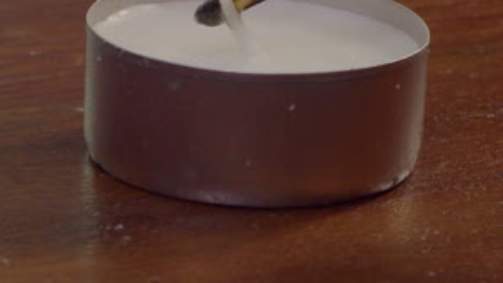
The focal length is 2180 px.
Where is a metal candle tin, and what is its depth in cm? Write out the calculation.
Pixel: (253, 112)
Edge pixels: (87, 105), (420, 119)
Span in the image = sqrt((420 - 87)**2 + (119 - 105)**2) = 333 px
Physical span ~ 3.6 cm
Distance from the camera = focal length * physical span / span in the image = 2180 * 3.6 / 333 = 23.6 cm
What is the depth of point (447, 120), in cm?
26.3
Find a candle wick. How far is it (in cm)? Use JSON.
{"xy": [230, 12], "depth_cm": 23.9}
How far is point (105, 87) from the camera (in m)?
0.24
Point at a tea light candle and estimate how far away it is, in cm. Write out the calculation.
Pixel: (272, 35)
Edge pixels: (95, 29), (415, 45)
Span in the image = sqrt((415 - 95)**2 + (45 - 29)**2) = 320 px
Physical span ~ 3.7 cm
Distance from the camera = focal length * physical span / span in the image = 2180 * 3.7 / 320 = 25.2 cm
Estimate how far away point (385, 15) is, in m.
0.26
